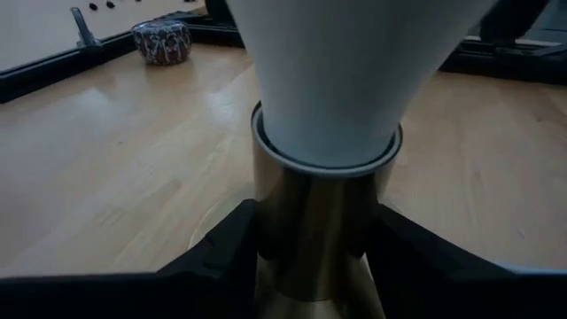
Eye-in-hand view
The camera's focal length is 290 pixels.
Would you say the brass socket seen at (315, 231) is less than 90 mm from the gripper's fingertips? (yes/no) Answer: Yes
